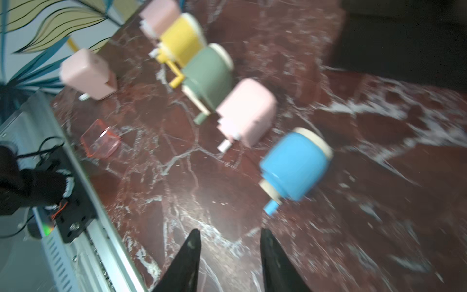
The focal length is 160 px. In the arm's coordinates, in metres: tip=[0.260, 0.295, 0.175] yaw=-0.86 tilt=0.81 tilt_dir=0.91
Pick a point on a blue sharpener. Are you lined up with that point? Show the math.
Blue sharpener: pixel (295, 164)
Where the gripper would land, going straight down: (252, 216)
Offset right in the picture ≈ 0.053 m
Offset up in the picture ≈ 0.054 m
Picture right, in the arm's axes = (cos(yaw), sin(yaw)) = (cos(-0.86), sin(-0.86)) = (0.652, -0.758)
Picture up, in the arm's axes = (-sin(yaw), cos(yaw)) = (0.758, 0.652)
Move = offset right · picture right + offset up · picture up = 0.053 · (0.652, -0.758) + 0.054 · (0.758, 0.652) = (0.075, -0.005) m
Goal = tip + move = (0.260, 0.295) + (0.075, -0.005) = (0.335, 0.290) m
Distance to move = √(0.075² + (-0.005)²) = 0.075 m
Lined up (within 0.02 m)? 0.075 ≥ 0.02, so no
